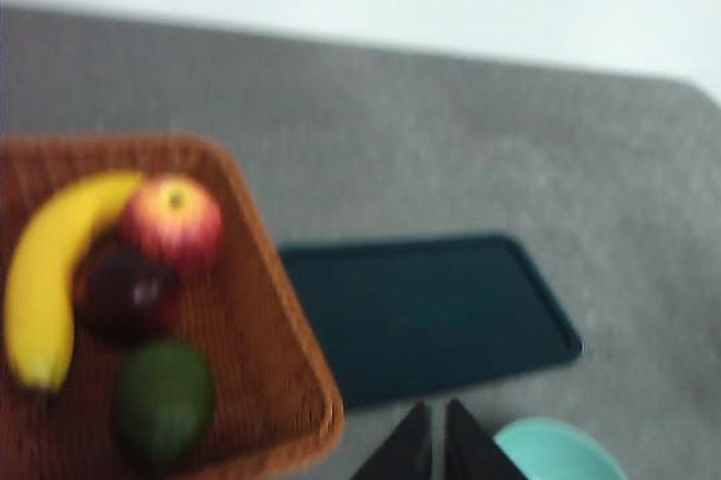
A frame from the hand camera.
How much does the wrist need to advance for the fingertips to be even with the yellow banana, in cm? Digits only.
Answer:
30.2
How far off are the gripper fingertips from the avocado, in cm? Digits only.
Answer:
27.5
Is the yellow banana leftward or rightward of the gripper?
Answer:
left
